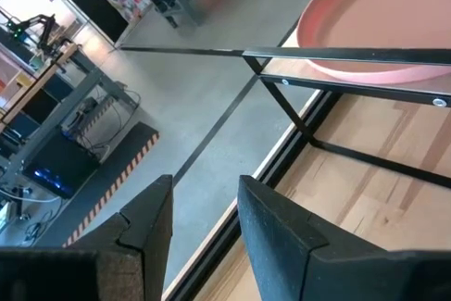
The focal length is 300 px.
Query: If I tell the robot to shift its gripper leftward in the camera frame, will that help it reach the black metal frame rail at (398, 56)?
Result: no
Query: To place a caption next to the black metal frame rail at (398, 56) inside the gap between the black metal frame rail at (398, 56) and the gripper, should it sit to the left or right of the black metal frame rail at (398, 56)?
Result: left
